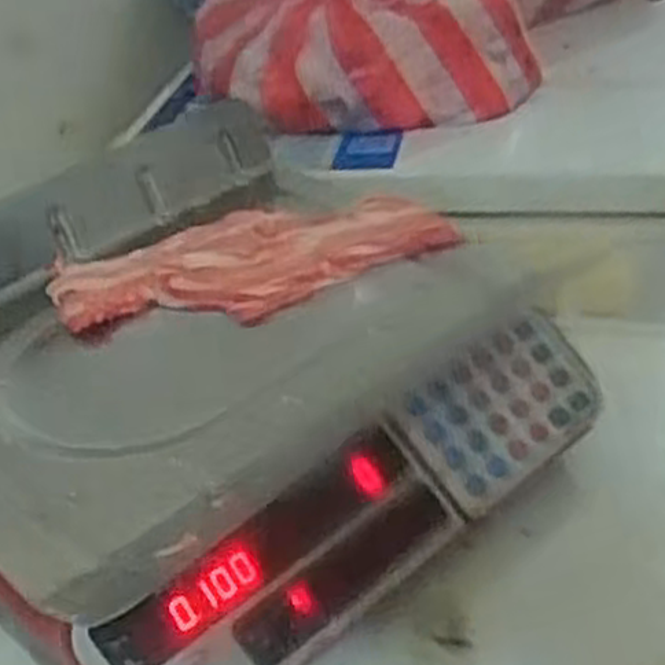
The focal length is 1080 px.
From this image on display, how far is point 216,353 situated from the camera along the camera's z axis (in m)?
0.623

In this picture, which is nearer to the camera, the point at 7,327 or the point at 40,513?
the point at 40,513

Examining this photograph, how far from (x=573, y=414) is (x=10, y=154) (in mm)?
887

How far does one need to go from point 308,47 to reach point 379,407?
537 millimetres

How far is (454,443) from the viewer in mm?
602

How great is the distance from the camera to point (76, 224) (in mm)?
727

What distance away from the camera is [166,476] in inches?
21.66

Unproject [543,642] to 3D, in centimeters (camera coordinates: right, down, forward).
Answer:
(11.6, 17.0, 58.2)

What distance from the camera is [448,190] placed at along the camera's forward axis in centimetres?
99.5

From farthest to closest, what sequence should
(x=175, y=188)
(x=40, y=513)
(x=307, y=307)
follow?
(x=175, y=188) > (x=307, y=307) > (x=40, y=513)

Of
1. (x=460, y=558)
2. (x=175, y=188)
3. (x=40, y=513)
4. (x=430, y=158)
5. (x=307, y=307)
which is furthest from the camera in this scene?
(x=430, y=158)

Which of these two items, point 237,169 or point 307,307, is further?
point 237,169

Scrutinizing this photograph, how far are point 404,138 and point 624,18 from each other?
0.360 m

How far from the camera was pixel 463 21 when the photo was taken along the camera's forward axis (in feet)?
3.443

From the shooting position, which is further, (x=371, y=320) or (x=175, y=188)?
(x=175, y=188)

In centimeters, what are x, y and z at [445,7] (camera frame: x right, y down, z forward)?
(10.7, -30.4, 103.5)

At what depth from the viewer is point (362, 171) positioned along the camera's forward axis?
1.028 meters

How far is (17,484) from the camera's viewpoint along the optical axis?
552 mm

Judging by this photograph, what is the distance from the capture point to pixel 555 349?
0.656 m

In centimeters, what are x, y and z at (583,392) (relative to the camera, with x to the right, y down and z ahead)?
(15.3, 3.7, 65.5)

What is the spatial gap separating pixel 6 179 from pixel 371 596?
94.3 centimetres

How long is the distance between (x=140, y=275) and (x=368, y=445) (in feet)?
0.669

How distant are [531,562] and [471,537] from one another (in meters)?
0.039
